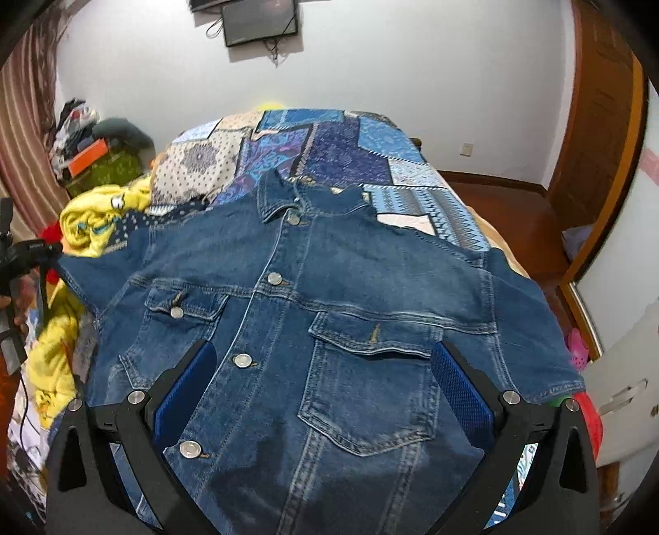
Operator: Tell me how far into the scene the patchwork bedspread at (342,152) sits, measured from the camera. Measure in cm.
Robot: Depth: 54.8 centimetres.
Operator: I'm trying to tell which is farther from the camera, the point at (195,187) or the point at (328,221).
Robot: My answer is the point at (195,187).
Operator: Which would the camera see as farther away: the blue denim jacket at (330,296) or the chest pocket at (371,395)?
Robot: The more distant is the blue denim jacket.
Operator: Let me know the depth of the point at (402,145). Measure in cm.
Robot: 65.0 centimetres.
Operator: Is the point at (384,331) further back in the scene than the point at (301,170)?
Robot: no
